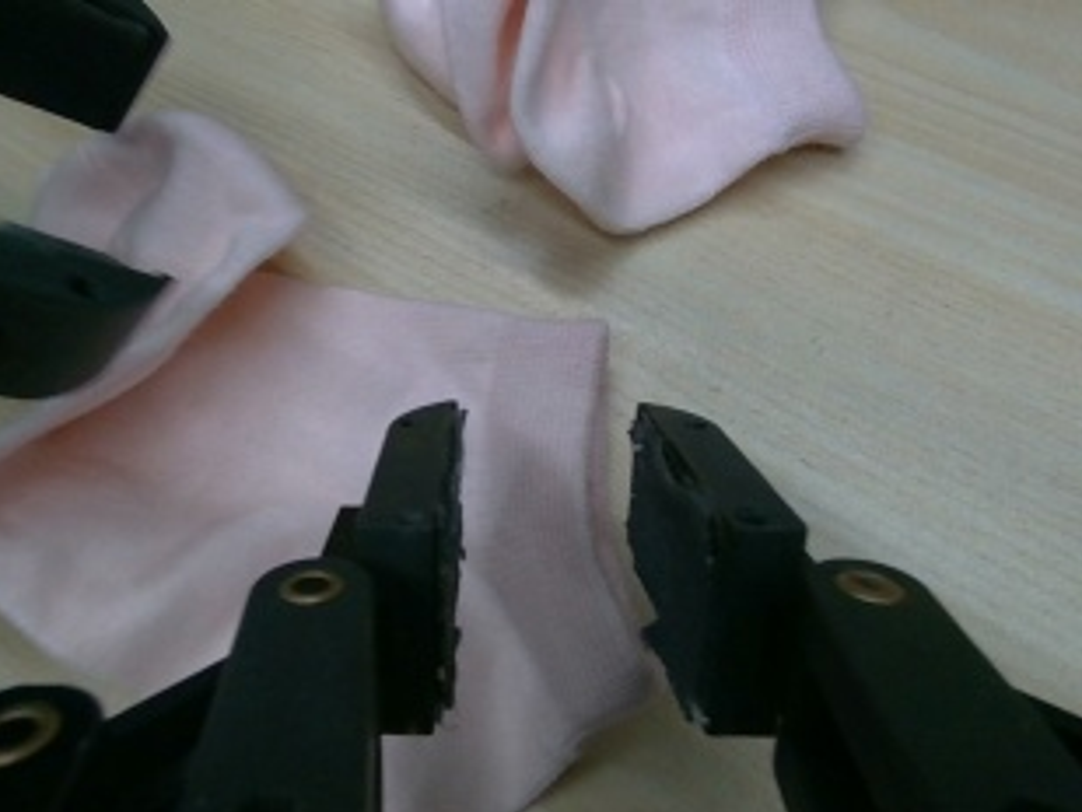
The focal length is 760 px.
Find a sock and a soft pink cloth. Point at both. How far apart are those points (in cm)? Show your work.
Sock: pixel (453, 36), depth ≈ 12.9 cm
Soft pink cloth: pixel (656, 96), depth ≈ 14.1 cm
Gap across the image ≈ 3.8 cm
Depth gap = 14.1 - 12.9 = 1.2 cm
Total distance = √(gap across the image² + depth gap²) = √(3.8² + 1.2²) = 4.0 cm
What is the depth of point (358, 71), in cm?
16.8
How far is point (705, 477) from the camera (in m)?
0.079
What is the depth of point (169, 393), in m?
0.139
